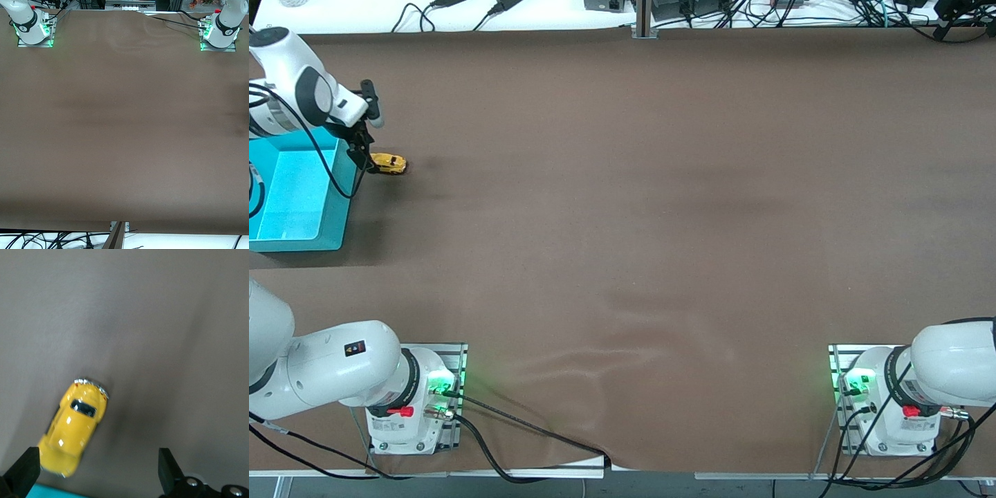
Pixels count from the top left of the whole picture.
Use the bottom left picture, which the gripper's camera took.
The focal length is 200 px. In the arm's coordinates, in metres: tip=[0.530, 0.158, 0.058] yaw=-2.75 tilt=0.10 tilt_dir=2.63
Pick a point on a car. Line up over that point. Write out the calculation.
Car: pixel (73, 426)
Spot straight below the gripper: (99, 425)
Offset right in the picture ≈ -0.023 m
Offset up in the picture ≈ 0.015 m
Picture right, in the arm's axes = (cos(yaw), sin(yaw)) = (cos(-2.75), sin(-2.75)) = (-0.924, -0.382)
Picture up, in the arm's axes = (-sin(yaw), cos(yaw)) = (0.382, -0.924)
Move = offset right * picture right + offset up * picture up = -0.023 * (-0.924, -0.382) + 0.015 * (0.382, -0.924) = (0.027, -0.005) m
Target = tip + move = (0.530, 0.158) + (0.027, -0.005) = (0.557, 0.153) m
Length of the move = sqrt(0.027^2 + (-0.005)^2) = 0.027 m
Already lined up (within 0.02 m)? 0.027 >= 0.02, so no
